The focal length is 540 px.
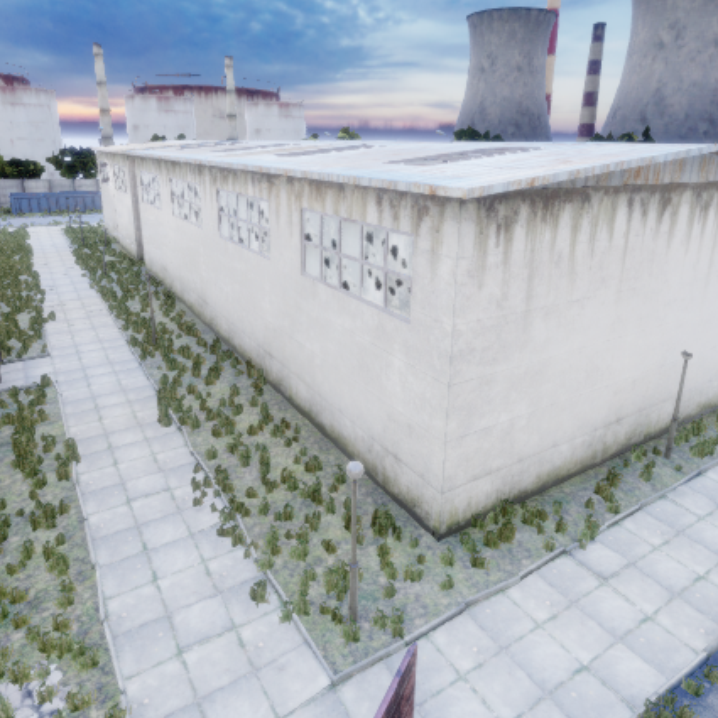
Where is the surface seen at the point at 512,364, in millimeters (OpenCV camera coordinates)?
(3541, 57, 12496)

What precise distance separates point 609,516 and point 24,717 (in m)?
12.6

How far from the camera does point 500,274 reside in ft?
37.2

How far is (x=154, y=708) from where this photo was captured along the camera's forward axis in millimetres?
9476

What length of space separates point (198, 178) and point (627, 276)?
18.6 m

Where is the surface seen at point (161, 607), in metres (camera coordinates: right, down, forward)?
(-3.90, 4.83, 11.32)

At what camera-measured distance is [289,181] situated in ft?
53.0

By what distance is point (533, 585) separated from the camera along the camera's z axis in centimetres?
1193

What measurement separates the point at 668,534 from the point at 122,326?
23544mm

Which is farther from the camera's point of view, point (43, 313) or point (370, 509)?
point (43, 313)

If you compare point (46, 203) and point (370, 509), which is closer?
point (370, 509)

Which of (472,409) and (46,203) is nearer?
(472,409)

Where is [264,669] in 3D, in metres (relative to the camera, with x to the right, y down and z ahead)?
(-1.65, 5.34, 10.09)

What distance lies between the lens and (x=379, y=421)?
14327mm

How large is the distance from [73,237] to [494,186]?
49721 millimetres

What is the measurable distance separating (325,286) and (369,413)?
151 inches

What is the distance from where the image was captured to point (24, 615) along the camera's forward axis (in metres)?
10.8

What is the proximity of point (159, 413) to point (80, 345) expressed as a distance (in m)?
8.95

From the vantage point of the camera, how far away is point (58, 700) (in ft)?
31.4

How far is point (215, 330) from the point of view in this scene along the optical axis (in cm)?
2582

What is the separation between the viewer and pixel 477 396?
1219 centimetres

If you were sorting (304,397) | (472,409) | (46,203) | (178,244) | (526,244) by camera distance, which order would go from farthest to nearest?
(46,203), (178,244), (304,397), (472,409), (526,244)

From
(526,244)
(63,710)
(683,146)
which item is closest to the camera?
(63,710)
